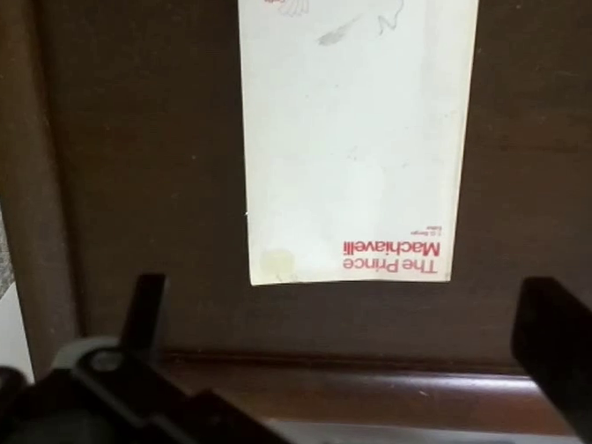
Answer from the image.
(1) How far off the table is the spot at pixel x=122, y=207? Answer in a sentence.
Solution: It's 0.000 m up.
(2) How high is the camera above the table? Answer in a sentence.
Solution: It's 0.369 m up.
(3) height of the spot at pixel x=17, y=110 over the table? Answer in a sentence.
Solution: It's 0.015 m up.
